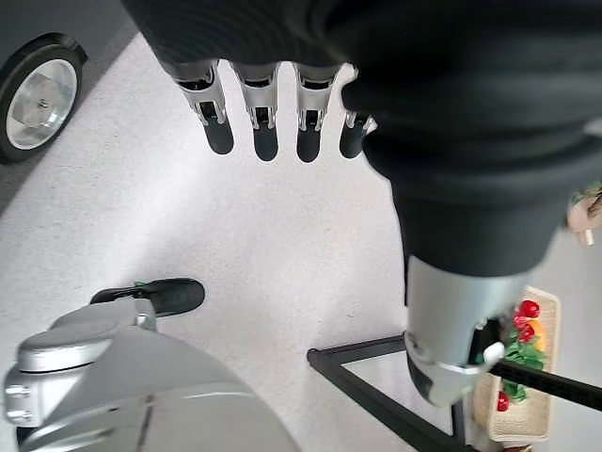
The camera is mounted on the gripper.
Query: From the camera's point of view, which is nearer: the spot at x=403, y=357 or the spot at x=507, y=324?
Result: The spot at x=507, y=324.
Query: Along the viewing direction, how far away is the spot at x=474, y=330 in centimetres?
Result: About 7.5 centimeters.
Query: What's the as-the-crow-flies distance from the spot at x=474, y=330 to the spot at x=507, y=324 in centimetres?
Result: About 0.8 centimeters.
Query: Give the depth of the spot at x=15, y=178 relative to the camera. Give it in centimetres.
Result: About 46.4 centimeters.
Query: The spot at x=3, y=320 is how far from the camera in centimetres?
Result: About 45.3 centimeters.
